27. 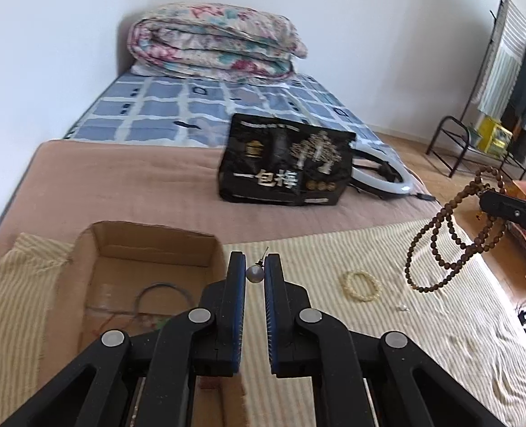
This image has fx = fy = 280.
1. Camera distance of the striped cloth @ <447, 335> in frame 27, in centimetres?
34.9
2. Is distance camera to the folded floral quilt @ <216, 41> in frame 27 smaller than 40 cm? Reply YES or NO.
NO
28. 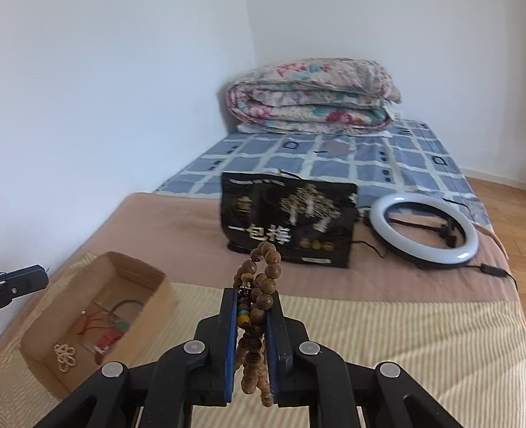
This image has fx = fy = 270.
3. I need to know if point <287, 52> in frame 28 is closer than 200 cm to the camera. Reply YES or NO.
YES
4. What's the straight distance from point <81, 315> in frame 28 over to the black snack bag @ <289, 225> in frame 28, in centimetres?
41.4
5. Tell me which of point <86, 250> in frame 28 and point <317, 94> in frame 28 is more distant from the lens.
point <317, 94> in frame 28
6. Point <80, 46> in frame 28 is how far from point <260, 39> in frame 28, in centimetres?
117.4
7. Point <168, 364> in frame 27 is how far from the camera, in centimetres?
5.6
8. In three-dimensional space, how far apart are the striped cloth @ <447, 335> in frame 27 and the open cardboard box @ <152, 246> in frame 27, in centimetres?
46.7
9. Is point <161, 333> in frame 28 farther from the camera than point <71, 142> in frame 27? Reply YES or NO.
NO
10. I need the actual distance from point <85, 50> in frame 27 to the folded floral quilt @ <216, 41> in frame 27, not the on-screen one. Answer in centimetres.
54.8
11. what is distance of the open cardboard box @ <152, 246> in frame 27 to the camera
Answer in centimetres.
32.9
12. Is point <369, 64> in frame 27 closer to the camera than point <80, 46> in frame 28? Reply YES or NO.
NO
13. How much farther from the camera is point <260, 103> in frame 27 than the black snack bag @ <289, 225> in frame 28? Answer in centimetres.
49.6
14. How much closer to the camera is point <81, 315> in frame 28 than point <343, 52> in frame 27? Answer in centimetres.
113.8
